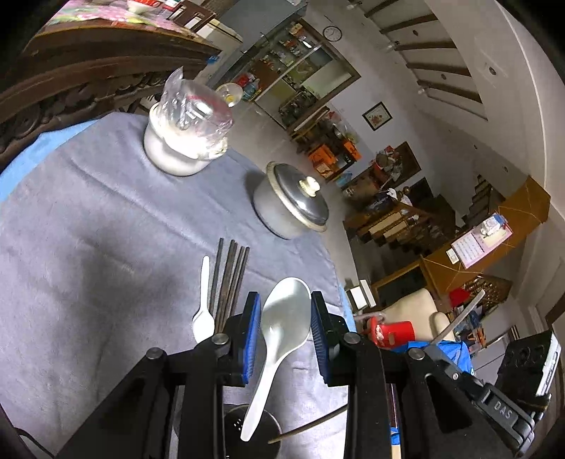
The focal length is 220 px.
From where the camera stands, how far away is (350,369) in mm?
68

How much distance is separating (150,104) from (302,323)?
5.937ft

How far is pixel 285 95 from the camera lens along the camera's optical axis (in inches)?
158.31

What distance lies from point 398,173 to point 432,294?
12.403 ft

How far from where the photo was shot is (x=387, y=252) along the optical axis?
319.0 centimetres

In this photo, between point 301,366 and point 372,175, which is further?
point 372,175

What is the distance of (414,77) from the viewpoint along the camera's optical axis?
9.043 ft

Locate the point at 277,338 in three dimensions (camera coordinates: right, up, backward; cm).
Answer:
(-0.3, -5.6, -11.8)

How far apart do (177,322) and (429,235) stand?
13.332 feet

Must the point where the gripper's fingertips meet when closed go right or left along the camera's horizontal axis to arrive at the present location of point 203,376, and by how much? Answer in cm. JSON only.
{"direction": "left", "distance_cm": 2.5}

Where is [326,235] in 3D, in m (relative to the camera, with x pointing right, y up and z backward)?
(0.534, 0.089, -2.580)

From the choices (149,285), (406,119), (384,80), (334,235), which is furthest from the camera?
(406,119)

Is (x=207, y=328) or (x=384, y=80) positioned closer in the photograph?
(x=207, y=328)

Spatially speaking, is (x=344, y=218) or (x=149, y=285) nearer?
(x=149, y=285)

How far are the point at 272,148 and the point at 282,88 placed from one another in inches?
88.96

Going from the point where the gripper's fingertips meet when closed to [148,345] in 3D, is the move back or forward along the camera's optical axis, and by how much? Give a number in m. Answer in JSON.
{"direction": "forward", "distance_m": 0.070}

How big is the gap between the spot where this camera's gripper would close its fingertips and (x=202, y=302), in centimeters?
20.5

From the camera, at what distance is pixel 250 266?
0.414 meters

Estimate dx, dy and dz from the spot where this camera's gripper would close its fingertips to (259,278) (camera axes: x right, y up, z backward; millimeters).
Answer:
(-44, -34, -286)

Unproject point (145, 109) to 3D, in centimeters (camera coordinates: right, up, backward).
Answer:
(-100.8, 98.1, -114.2)

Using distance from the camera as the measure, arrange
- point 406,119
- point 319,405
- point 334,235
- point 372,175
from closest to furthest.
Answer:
point 319,405
point 334,235
point 406,119
point 372,175

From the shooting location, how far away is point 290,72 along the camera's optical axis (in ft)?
11.452

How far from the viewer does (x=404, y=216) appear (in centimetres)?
299.5

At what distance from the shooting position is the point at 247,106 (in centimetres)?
327.2

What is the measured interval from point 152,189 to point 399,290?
9.371 ft

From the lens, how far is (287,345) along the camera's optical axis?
4.56 inches

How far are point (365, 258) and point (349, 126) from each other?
9.350ft
